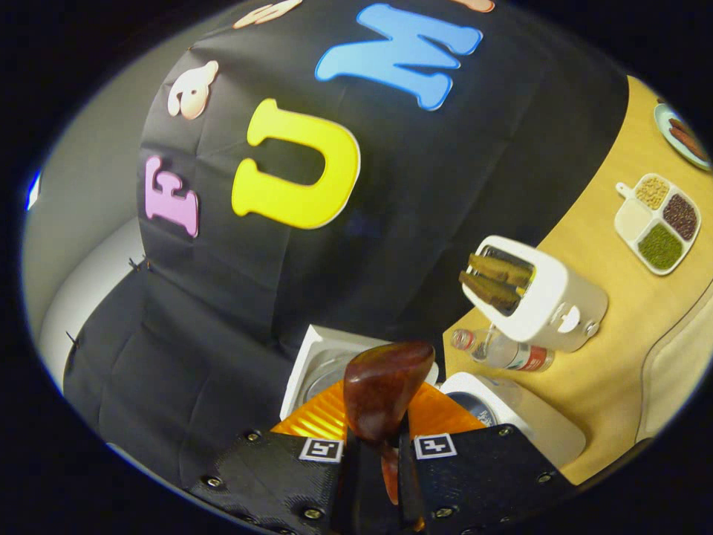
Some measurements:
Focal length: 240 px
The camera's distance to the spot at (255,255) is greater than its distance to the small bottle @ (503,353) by 15 in.
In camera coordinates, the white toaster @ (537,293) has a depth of 9 in.
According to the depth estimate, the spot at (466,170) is 16 in from the camera.
